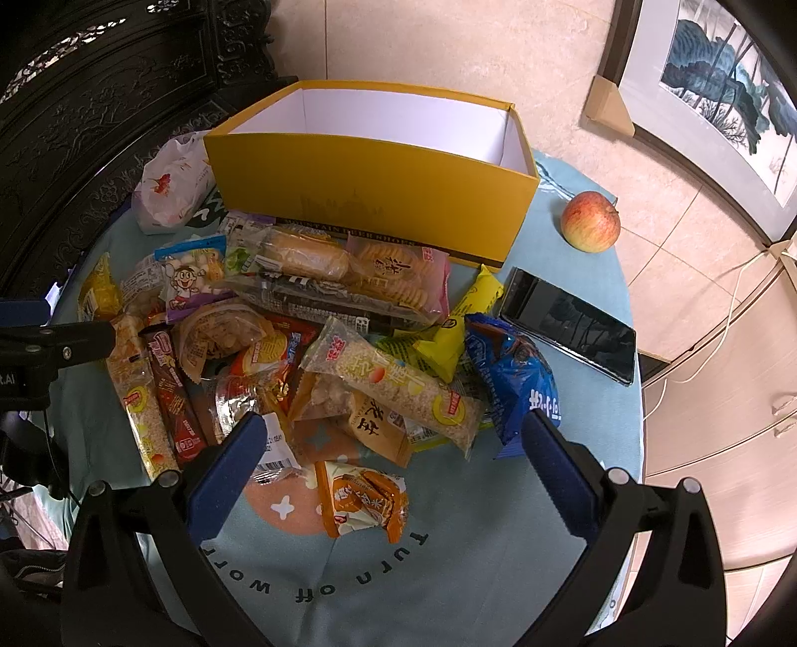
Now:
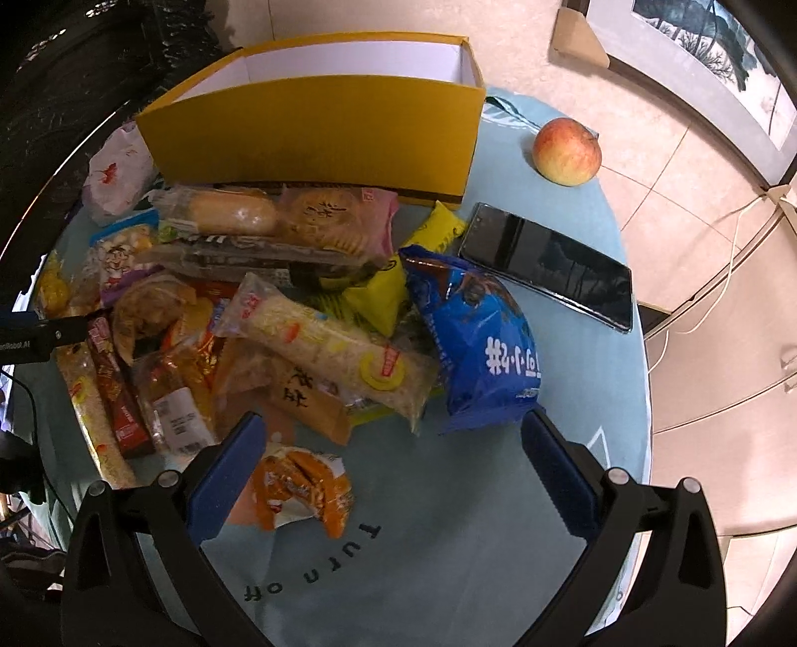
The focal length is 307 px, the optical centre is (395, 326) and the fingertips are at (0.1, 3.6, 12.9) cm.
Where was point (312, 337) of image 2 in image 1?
[395, 380]
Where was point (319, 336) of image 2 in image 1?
[400, 379]
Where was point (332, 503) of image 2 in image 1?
[396, 514]
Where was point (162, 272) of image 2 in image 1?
[233, 300]
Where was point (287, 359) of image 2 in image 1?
[367, 395]
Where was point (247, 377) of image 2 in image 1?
[323, 406]
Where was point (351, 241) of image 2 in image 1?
[414, 296]
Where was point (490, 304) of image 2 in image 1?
[532, 364]
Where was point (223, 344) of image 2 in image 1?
[301, 376]
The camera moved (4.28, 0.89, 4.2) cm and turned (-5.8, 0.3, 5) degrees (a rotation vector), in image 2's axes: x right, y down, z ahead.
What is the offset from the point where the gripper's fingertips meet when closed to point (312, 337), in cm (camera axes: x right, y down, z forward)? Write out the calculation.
Match in image 1: (395, 380)
Lens distortion: small
Corrected for the turn = (395, 380) rotated by (5.8, -0.3, -5) degrees = (397, 348)
Disparity in x = 397 - 312 = 85 px
Pixels from centre = 397 - 395 = 2 px
Depth = (focal length · move right - pixels from centre · move ahead) / disparity = (307 · 4.28 - 2 · 4.2) / 85 = (1313.96 - 8.4) / 85 = 1305.56 / 85 = 15.4 cm
Right of the camera ≈ -4.3 cm
Down from the camera ≈ 0.6 cm
Offset = (right, down, depth) - fingertips = (-4.3, 0.6, 15.4) - (0.1, 3.6, 12.9) = (-4.4, -3.0, 2.5) cm
Between the fingers? no
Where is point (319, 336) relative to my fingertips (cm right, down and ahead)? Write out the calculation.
Match in image 1: (400, 379)
Lens distortion: small
Corrected for the turn = (400, 379) rotated by (5.8, -0.3, -5) degrees = (402, 347)
Disparity in x = 402 - 319 = 83 px
Pixels from centre = 402 - 395 = 7 px
Depth = (focal length · move right - pixels from centre · move ahead) / disparity = (307 · 4.28 - 7 · 4.2) / 83 = (1313.96 - 29.4) / 83 = 1284.56 / 83 = 15.5 cm
Right of the camera = (x - centre x) · depth / focal length = (319 - 395) · 15.5 / 307 = -3.8 cm
Down from the camera = (y - centre y) · depth / focal length = (336 - 326) · 15.5 / 307 = 0.5 cm
Offset = (right, down, depth) - fingertips = (-3.8, 0.5, 15.5) - (0.1, 3.6, 12.9) = (-3.9, -3.1, 2.6) cm
Between the fingers? no
